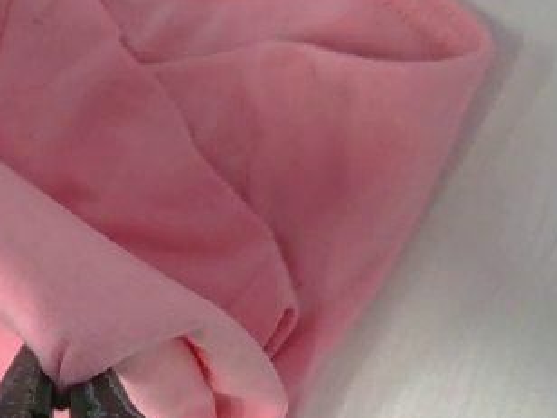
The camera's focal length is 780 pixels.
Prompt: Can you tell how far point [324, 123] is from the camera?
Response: Approximately 225mm

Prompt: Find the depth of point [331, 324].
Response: Approximately 224mm

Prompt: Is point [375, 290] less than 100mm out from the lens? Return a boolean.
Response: False

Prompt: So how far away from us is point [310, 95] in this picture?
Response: Approximately 227mm

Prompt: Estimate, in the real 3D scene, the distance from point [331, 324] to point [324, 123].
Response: Approximately 55mm

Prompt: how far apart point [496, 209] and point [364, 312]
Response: Approximately 43mm

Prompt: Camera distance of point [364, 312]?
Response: Approximately 223mm

